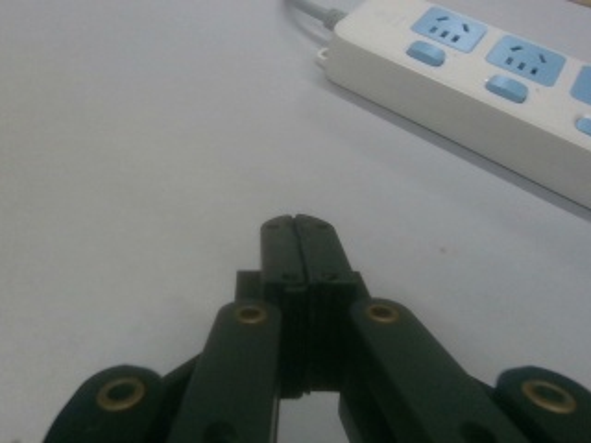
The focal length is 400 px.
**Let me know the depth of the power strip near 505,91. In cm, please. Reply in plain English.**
Around 19.6 centimetres.

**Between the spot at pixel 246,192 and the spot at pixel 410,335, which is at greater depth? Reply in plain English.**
That's the spot at pixel 246,192.

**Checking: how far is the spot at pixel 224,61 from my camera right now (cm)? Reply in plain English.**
Close to 23.3 centimetres.

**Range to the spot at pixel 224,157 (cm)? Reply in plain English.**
Estimated at 19.2 centimetres.

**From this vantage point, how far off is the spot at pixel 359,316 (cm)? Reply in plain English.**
About 7.3 centimetres.

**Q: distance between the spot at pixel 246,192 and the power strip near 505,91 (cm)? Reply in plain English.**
12.9 centimetres

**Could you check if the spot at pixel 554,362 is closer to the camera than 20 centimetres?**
yes

